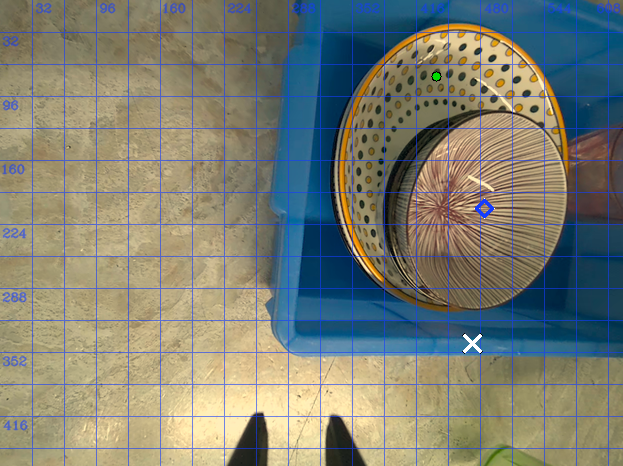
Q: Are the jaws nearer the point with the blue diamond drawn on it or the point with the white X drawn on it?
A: point with the white X drawn on it
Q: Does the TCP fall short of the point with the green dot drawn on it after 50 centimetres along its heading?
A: Nope
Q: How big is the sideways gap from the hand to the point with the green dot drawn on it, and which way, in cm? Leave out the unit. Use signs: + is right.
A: +11.9
